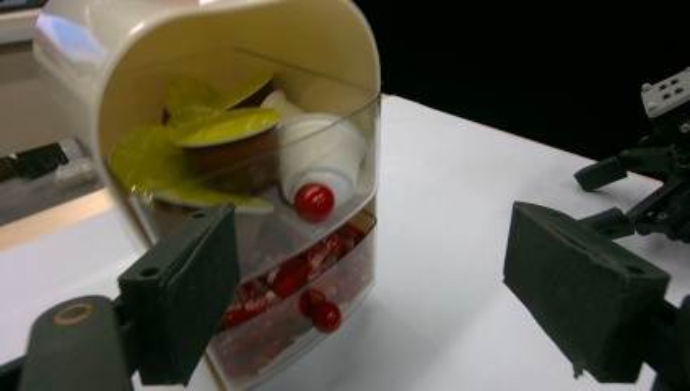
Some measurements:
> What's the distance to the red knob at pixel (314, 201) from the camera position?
approx. 14.4 centimetres
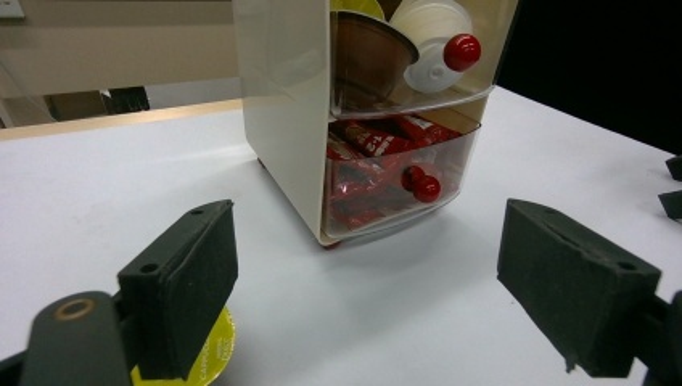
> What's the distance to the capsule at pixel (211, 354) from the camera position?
approx. 15.2 centimetres
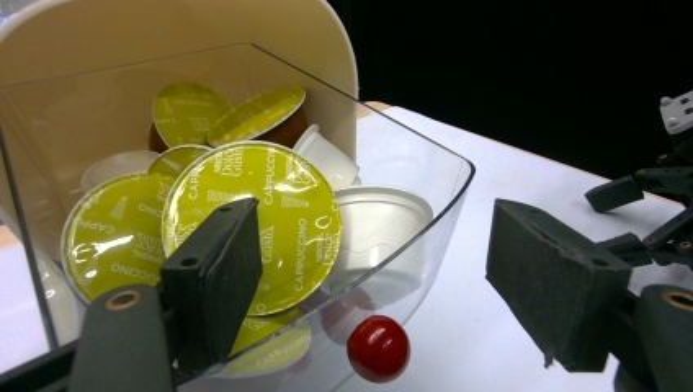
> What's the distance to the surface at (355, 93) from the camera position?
approx. 15.8 centimetres
